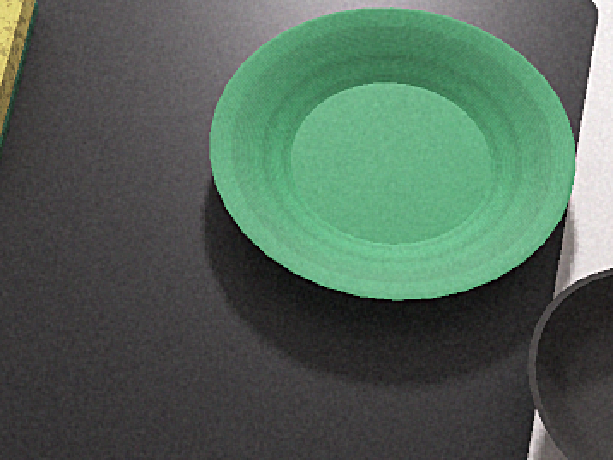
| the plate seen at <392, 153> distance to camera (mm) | 455 |
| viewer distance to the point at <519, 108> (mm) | 458 |
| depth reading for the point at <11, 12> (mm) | 478 |
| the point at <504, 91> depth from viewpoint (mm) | 464 |
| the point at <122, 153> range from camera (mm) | 460 |
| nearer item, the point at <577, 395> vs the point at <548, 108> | point at <577, 395> |
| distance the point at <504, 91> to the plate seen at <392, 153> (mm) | 66 |
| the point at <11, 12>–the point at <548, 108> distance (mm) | 273 |
